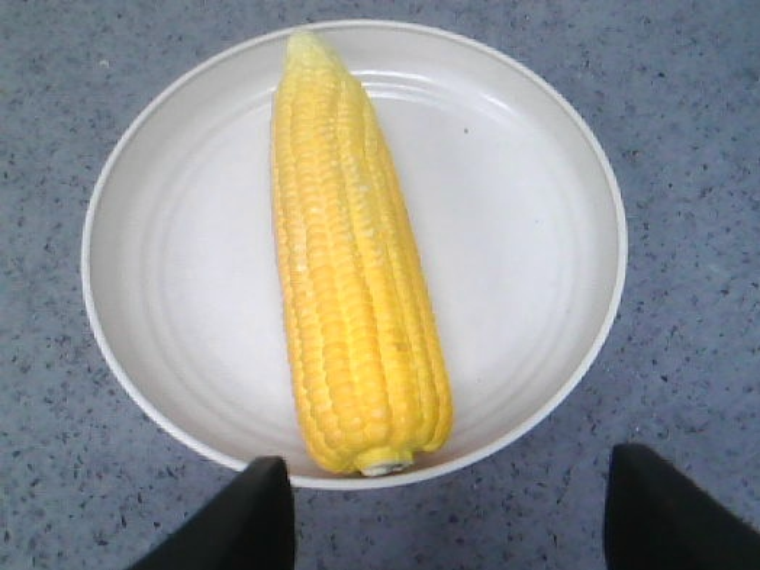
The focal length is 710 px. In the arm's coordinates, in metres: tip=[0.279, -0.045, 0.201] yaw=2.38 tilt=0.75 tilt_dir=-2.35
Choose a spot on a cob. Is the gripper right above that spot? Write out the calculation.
Cob: at (372, 392)
Spot straight below the gripper: (433, 544)
Error right in the picture ≈ -0.019 m
Error up in the picture ≈ 0.039 m
Picture right, in the arm's axes = (cos(yaw), sin(yaw)) = (cos(2.38), sin(2.38)) = (-0.724, 0.690)
Picture up, in the arm's axes = (-sin(yaw), cos(yaw)) = (-0.690, -0.724)
Move = error right * picture right + error up * picture up = -0.019 * (-0.724, 0.690) + 0.039 * (-0.690, -0.724) = (-0.013, -0.041) m
New position = tip + move = (0.279, -0.045) + (-0.013, -0.041) = (0.266, -0.086) m
Distance to move = sqrt((-0.013)^2 + (-0.041)^2) = 0.043 m
Lined up (within 0.02 m)? 0.043 >= 0.02, so no
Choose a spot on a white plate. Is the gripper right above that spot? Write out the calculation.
White plate: at (511, 187)
Spot straight below the gripper: (433, 544)
Error right in the picture ≈ 0.030 m
Error up in the picture ≈ 0.139 m
Picture right, in the arm's axes = (cos(yaw), sin(yaw)) = (cos(2.38), sin(2.38)) = (-0.724, 0.690)
Picture up, in the arm's axes = (-sin(yaw), cos(yaw)) = (-0.690, -0.724)
Move = error right * picture right + error up * picture up = 0.030 * (-0.724, 0.690) + 0.139 * (-0.690, -0.724) = (-0.118, -0.080) m
New position = tip + move = (0.279, -0.045) + (-0.118, -0.080) = (0.161, -0.125) m
Distance to move = sqrt((-0.118)^2 + (-0.080)^2) = 0.143 m
Lined up (within 0.02 m)? 0.143 >= 0.02, so no
